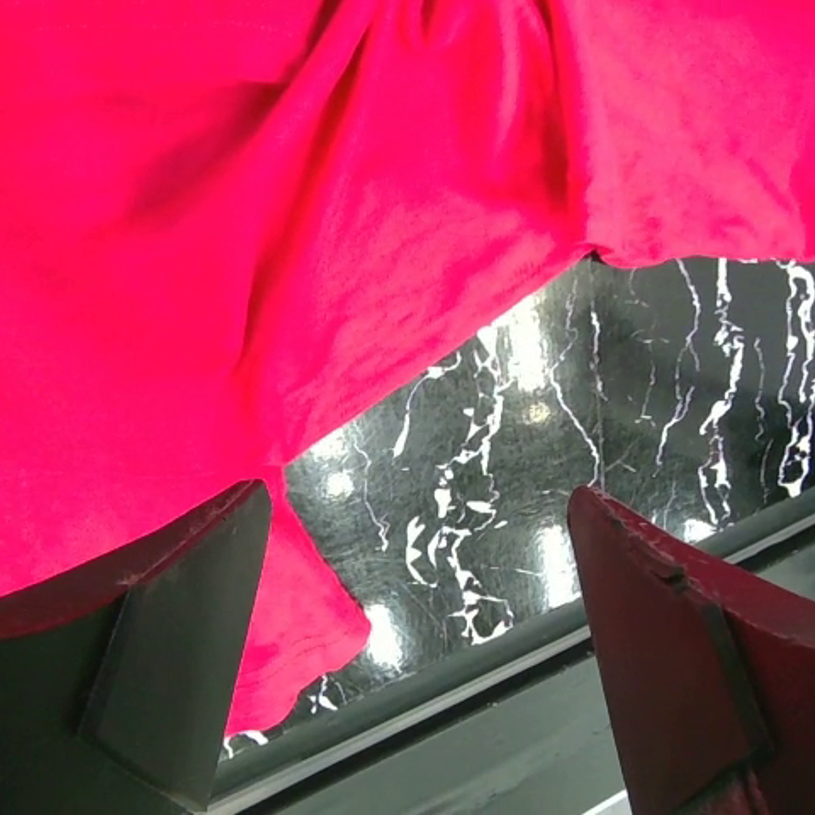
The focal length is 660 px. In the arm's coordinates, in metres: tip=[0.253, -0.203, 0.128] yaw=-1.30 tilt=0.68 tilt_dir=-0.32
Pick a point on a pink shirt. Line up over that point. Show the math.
Pink shirt: pixel (221, 255)
Going straight down, the gripper lands at: (298, 379)
Offset right in the picture ≈ -0.025 m
Offset up in the picture ≈ 0.046 m
Picture right, in the arm's axes = (cos(yaw), sin(yaw)) = (cos(-1.30), sin(-1.30)) = (0.267, -0.964)
Picture up, in the arm's axes = (-sin(yaw), cos(yaw)) = (0.964, 0.267)
Move = offset right × picture right + offset up × picture up = -0.025 × (0.267, -0.964) + 0.046 × (0.964, 0.267) = (0.038, 0.036) m
Goal = tip + move = (0.253, -0.203) + (0.038, 0.036) = (0.291, -0.167) m
Length of the move = √(0.038² + 0.036²) = 0.052 m
Already lined up (within 0.02 m)? 0.052 ≥ 0.02, so no
